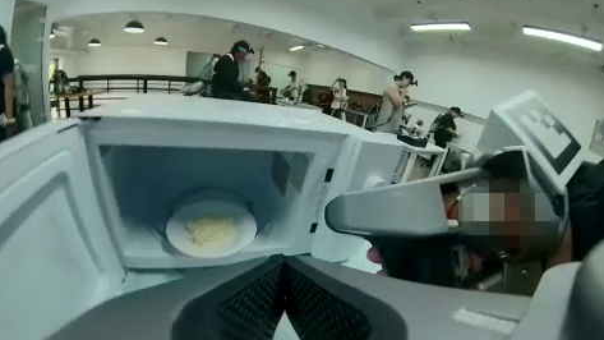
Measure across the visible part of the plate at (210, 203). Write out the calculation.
Actual size ≈ 15.0 cm
Opposite edges: (167, 223), (256, 223)
Size in the image = 256 − 167 = 89 px
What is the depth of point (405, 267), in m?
0.110
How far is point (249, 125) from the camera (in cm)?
21.4
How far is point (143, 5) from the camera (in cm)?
224.0
